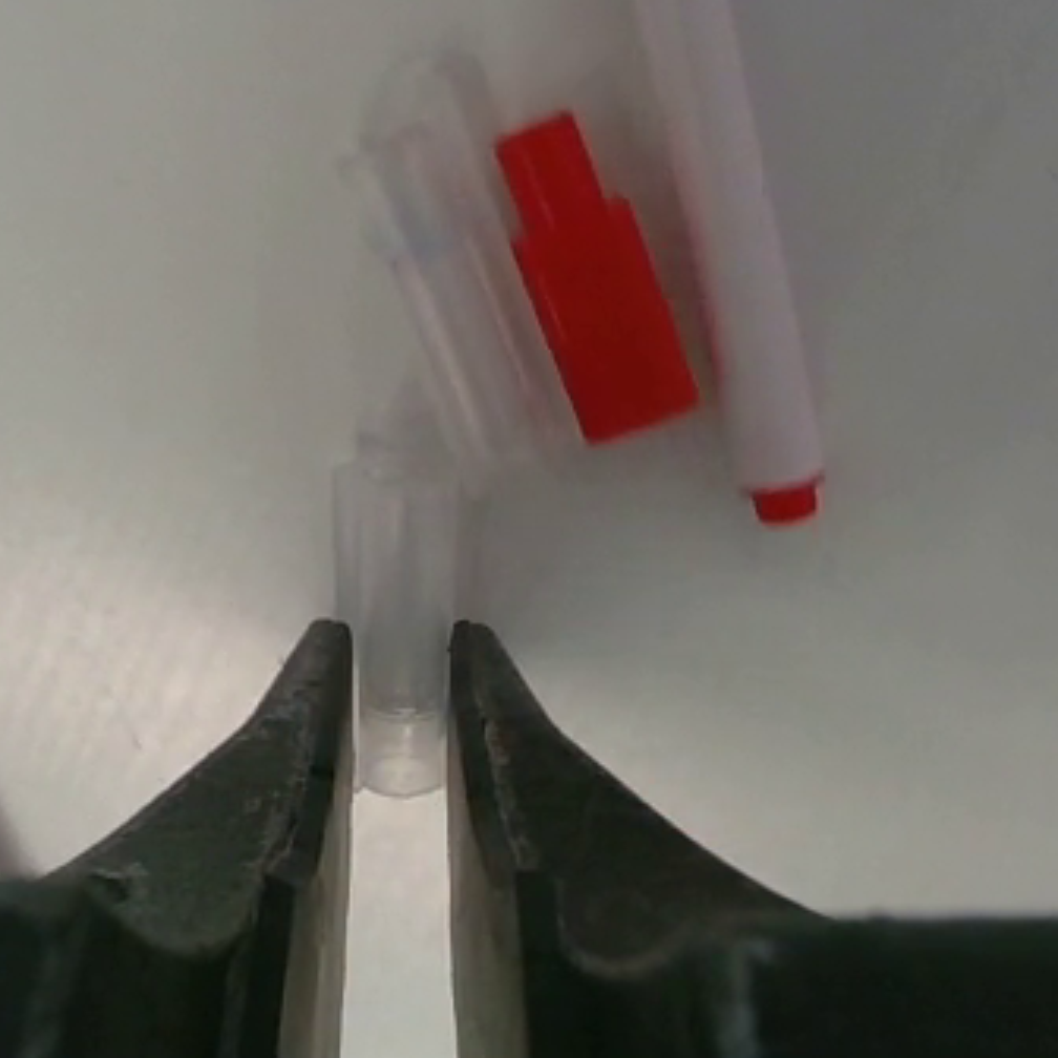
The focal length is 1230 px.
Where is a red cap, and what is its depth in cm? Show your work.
Location: (593, 297)
Edge pixels: (532, 124), (649, 427)
Apparent span = sqrt((649 - 532)^2 + (427 - 124)^2) = 325 px
Actual span ≈ 3.5 cm
Depth = focal length * actual span / apparent span = 1230 * 3.5 / 325 = 13.2 cm
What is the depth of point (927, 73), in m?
0.129
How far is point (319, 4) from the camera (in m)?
0.132
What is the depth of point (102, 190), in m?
0.140
